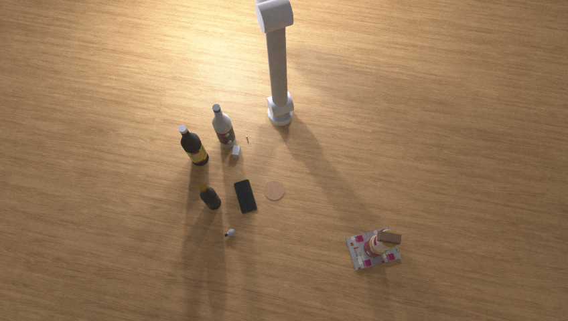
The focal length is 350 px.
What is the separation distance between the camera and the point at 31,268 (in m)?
1.401

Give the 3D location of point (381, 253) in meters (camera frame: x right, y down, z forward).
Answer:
(0.363, 0.346, 1.302)

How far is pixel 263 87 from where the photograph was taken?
1.713 metres

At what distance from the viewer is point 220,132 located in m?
1.441

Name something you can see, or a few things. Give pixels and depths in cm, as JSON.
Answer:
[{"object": "bottle", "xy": [193, 146], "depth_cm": 138.2}, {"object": "phone", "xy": [245, 196], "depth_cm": 150.0}, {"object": "coaster", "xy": [274, 190], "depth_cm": 151.6}]

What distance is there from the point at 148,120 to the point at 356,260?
3.708ft

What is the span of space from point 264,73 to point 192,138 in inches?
22.76

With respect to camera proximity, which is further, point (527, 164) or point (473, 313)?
point (527, 164)

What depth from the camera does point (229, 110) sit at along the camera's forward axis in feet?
5.462

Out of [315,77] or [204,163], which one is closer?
[204,163]

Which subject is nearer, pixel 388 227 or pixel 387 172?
pixel 388 227

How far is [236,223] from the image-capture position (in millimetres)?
1466

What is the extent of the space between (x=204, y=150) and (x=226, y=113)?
0.842 feet

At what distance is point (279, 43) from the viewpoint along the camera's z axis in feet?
3.895

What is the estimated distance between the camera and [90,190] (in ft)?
4.985

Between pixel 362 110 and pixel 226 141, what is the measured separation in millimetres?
661

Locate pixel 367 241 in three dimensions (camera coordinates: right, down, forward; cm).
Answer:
(32.6, 31.8, 136.7)

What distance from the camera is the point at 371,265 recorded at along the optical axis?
54.79 inches
